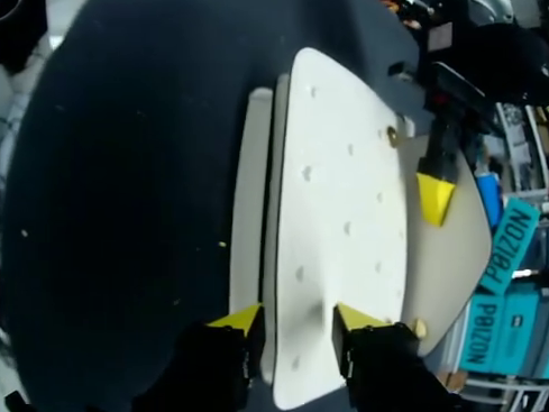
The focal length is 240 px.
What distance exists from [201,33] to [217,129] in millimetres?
89

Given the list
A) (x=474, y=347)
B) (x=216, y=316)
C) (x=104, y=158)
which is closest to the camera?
(x=104, y=158)

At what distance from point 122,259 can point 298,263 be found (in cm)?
9.5

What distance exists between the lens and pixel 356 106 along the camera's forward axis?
14.5 cm

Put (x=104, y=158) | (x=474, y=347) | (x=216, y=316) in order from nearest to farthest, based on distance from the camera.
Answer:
(x=104, y=158) → (x=216, y=316) → (x=474, y=347)

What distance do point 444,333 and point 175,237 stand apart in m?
0.20

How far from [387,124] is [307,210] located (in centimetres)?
11.7

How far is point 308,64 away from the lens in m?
0.12

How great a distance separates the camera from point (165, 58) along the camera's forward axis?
0.13 metres

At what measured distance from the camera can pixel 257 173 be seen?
14.5cm

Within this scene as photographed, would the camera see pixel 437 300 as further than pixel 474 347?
No

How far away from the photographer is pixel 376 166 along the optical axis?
0.500ft

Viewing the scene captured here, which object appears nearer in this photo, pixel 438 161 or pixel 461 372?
pixel 438 161

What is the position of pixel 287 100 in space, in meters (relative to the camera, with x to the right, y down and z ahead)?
(0.006, -0.052, 0.110)

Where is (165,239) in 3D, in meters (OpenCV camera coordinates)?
(-0.062, 0.018, 0.125)

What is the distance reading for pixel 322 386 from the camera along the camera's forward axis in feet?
0.37

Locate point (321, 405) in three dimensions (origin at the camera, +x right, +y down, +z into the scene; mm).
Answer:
(41, 198, 171)

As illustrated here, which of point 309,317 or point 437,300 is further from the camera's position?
point 437,300

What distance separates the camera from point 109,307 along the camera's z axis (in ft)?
0.33

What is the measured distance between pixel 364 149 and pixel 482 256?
11.0cm

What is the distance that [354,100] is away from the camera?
0.473ft

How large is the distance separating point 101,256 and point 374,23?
0.53 metres

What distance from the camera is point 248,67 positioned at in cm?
16.8
